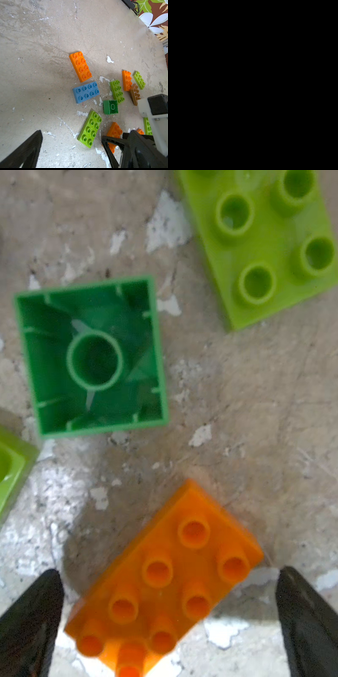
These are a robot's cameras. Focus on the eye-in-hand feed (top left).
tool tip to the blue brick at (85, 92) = 11.8 cm
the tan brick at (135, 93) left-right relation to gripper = right
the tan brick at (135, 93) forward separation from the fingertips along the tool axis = 19.1 cm
